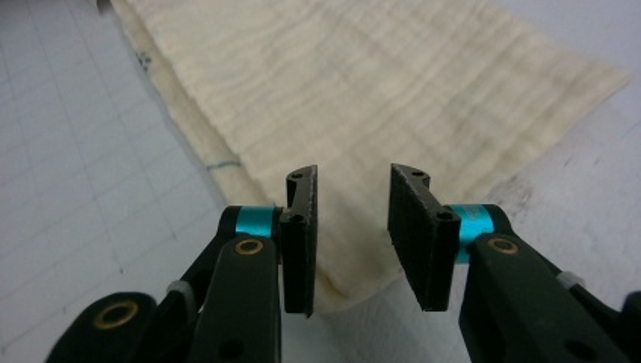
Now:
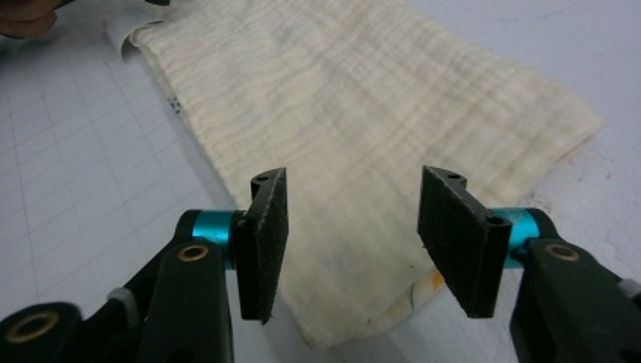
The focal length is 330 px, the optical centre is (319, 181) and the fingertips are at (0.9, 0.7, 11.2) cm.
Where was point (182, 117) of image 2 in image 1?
[150, 74]
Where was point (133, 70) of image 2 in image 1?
[101, 20]
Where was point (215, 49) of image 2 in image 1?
out of view
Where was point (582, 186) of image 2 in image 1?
[567, 172]
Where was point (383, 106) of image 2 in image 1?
[396, 58]
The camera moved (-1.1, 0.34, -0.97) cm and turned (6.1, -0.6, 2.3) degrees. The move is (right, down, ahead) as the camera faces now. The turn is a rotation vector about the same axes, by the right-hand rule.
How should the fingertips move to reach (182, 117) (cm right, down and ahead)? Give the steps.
In image 1: (150, 74)
Lens distortion: small
Without the rotation = (150, 74) rotated by (-6.1, 0.6, -2.3) degrees = (155, 119)
Shift in x = 155 − 182 = -27 px
Pixels from centre = 155 − 319 = -164 px
Depth = (focal length × move right − pixels from centre × move ahead) ÷ shift = (330 × (-1.1) − (-164) × (-0.97)) ÷ (-27) = (-363 − 159.08) ÷ (-27) = -522.08 ÷ (-27) = 19.3 cm
Right of the camera = (x − centre x) × depth ÷ focal length = (182 − 319) × 19.3 ÷ 330 = -8.0 cm
Down from the camera = (y − centre y) × depth ÷ focal length = (117 − 181) × 19.3 ÷ 330 = -3.7 cm
From the fingertips = (right, down, depth) − fingertips = (-8.0, -3.7, 19.3) − (0.9, 0.7, 11.2) = (-8.9, -4.4, 8.1) cm
Would closing now pinch that exact spot? no
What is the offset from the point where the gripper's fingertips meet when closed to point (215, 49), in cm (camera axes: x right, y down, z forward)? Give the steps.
In image 1: out of view, so can't triangulate
Depth ≈ 22.8 cm
Right of the camera = (x − centre x) × depth ÷ focal length = (215 − 319) × 22.8 ÷ 330 = -7.2 cm
Down from the camera = (y − centre y) × depth ÷ focal length = (49 − 181) × 22.8 ÷ 330 = -9.1 cm
From the fingertips = (right, down, depth) − fingertips = (-7.2, -9.1, 22.8) − (0.9, 0.7, 11.2) = (-8.1, -9.8, 11.6) cm
Would closing now pinch that exact spot? no
